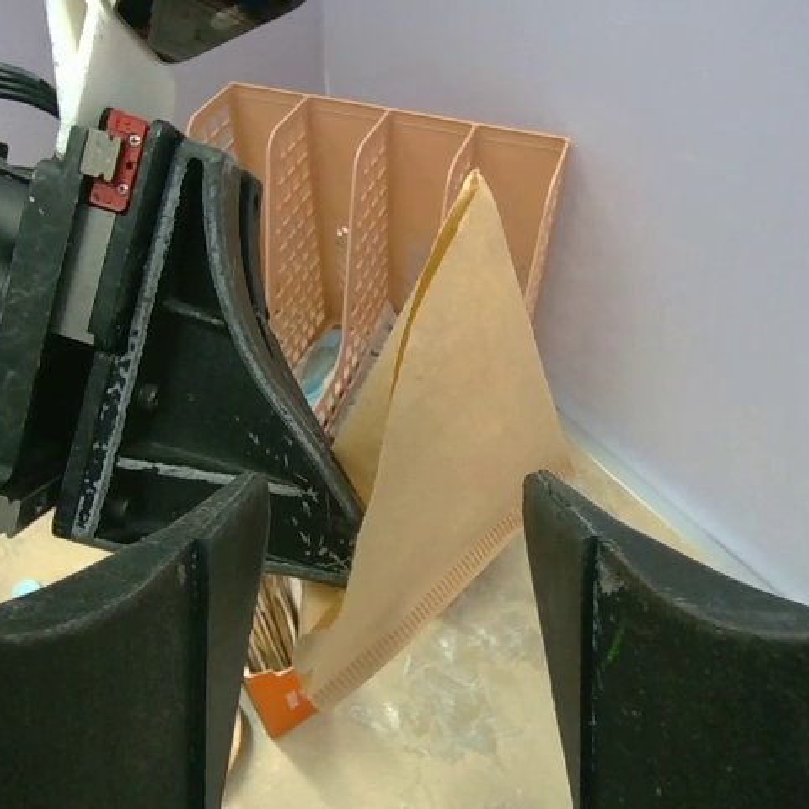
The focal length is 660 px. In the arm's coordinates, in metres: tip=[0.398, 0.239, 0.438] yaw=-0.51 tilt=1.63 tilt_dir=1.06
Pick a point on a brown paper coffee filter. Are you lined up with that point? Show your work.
Brown paper coffee filter: at (447, 428)
Where the gripper would land if lowered straight down: (395, 541)
Offset right in the picture ≈ 0.013 m
Offset up in the picture ≈ 0.018 m
Picture right, in the arm's axes = (cos(yaw), sin(yaw)) = (cos(-0.51), sin(-0.51)) = (0.873, -0.488)
Picture up, in the arm's axes = (-sin(yaw), cos(yaw)) = (0.488, 0.873)
Move = offset right × picture right + offset up × picture up = 0.013 × (0.873, -0.488) + 0.018 × (0.488, 0.873) = (0.020, 0.009) m
Target = tip + move = (0.398, 0.239) + (0.020, 0.009) = (0.418, 0.248) m
Length of the move = √(0.020² + 0.009²) = 0.022 m
Lined up (within 0.02 m)? 0.022 ≥ 0.02, so no
